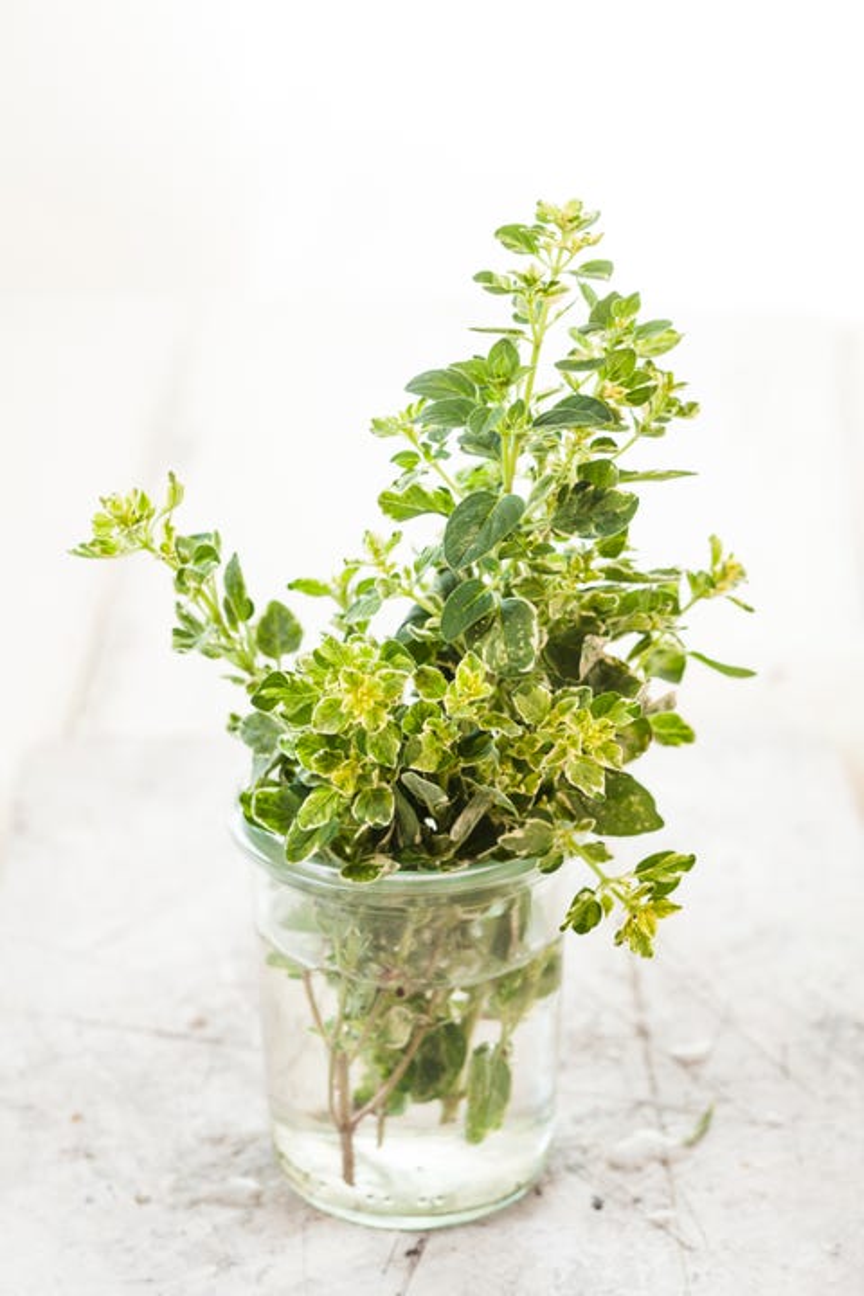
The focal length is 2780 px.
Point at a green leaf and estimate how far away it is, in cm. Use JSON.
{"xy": [486, 1091], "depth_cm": 63.2}
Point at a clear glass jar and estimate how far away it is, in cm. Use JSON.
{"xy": [407, 1032], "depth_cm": 62.0}
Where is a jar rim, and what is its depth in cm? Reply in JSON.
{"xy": [386, 884], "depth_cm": 59.9}
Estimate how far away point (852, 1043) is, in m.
0.721
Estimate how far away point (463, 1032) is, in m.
0.624
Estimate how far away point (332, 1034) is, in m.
0.633
